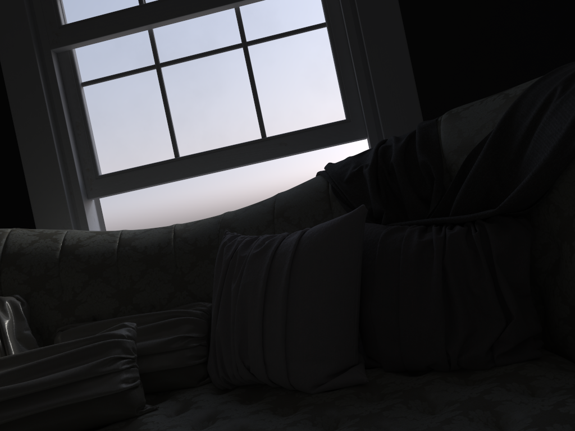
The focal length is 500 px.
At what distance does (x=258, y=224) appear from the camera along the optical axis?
5.69 feet

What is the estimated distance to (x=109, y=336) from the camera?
1.40 m

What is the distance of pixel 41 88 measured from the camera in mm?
2319

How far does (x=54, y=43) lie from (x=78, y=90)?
0.77ft

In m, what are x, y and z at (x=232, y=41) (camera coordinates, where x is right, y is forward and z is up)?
(-0.26, 2.34, 0.86)

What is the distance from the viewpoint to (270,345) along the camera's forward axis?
128 cm

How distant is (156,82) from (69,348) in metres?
1.43

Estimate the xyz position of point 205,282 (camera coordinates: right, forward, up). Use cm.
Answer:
(-28, 169, -19)

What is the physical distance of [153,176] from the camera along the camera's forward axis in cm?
237

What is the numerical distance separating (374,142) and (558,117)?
3.60ft

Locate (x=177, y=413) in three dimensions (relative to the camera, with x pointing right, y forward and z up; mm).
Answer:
(-298, 1346, -510)

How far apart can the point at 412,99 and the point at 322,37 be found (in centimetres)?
52

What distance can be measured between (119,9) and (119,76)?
0.30 meters

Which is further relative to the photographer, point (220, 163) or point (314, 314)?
point (220, 163)

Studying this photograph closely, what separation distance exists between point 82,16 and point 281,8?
942mm

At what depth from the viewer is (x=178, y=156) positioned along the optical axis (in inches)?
93.3

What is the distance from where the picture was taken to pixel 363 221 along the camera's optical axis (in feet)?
4.40

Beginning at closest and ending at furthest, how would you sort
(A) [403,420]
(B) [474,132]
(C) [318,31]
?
(A) [403,420] < (B) [474,132] < (C) [318,31]

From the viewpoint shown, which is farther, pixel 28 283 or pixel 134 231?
pixel 134 231

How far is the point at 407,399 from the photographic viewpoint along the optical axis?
107cm

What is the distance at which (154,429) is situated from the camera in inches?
47.2

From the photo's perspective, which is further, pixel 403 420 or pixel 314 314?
pixel 314 314

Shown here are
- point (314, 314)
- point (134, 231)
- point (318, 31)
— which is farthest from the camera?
point (318, 31)
